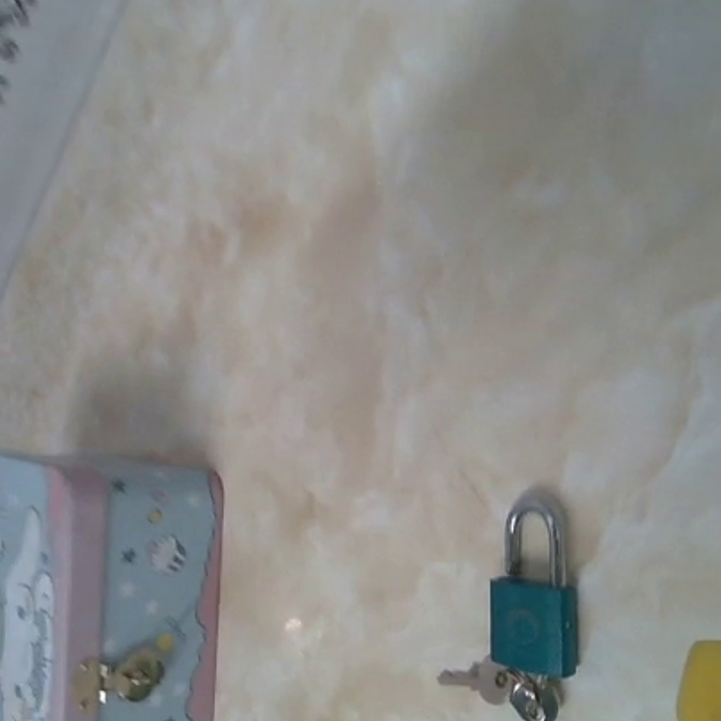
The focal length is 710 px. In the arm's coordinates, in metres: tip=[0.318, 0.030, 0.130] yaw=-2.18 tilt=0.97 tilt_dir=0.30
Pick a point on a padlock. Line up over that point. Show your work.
Padlock: pixel (534, 636)
Going straight down, the gripper lands at: (701, 580)
Offset right in the picture ≈ -0.041 m
Offset up in the picture ≈ -0.018 m
Picture right, in the arm's axes = (cos(yaw), sin(yaw)) = (cos(-2.18), sin(-2.18)) = (-0.572, -0.820)
Picture up, in the arm's axes = (-sin(yaw), cos(yaw)) = (0.820, -0.572)
Move = offset right * picture right + offset up * picture up = -0.041 * (-0.572, -0.820) + (-0.018) * (0.820, -0.572) = (0.009, 0.044) m
Goal = tip + move = (0.318, 0.030) + (0.009, 0.044) = (0.327, 0.074) m
Length of the move = sqrt(0.009^2 + 0.044^2) = 0.045 m
Already lined up (within 0.02 m)? 0.045 >= 0.02, so no
